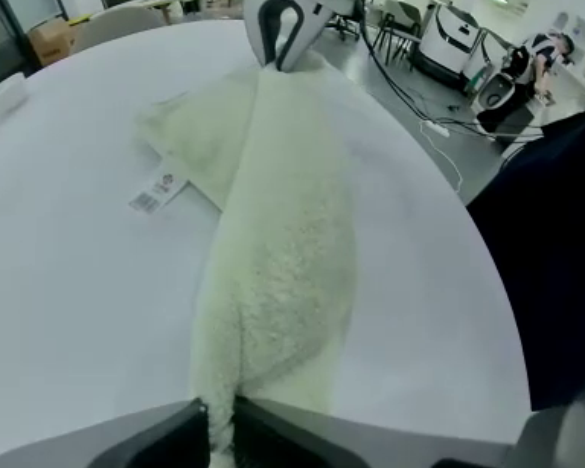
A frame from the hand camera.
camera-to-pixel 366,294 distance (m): 0.161
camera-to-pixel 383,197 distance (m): 0.216
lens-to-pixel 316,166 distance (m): 0.195
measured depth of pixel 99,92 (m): 0.236
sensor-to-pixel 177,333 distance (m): 0.115
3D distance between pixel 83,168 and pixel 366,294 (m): 0.270
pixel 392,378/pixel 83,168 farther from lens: pixel 83,168
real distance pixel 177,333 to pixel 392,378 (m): 0.143
